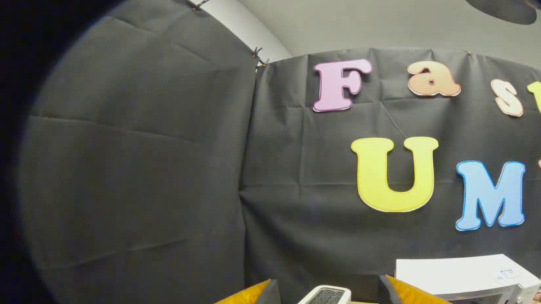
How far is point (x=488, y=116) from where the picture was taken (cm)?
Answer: roughly 51.9 cm
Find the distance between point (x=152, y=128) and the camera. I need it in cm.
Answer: roughly 64.1 cm
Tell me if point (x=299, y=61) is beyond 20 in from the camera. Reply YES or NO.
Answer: YES
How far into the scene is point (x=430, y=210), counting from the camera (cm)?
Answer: roughly 56.5 cm
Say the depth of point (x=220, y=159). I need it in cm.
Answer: roughly 88.3 cm
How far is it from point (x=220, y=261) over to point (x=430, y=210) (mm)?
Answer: roughly 869 mm
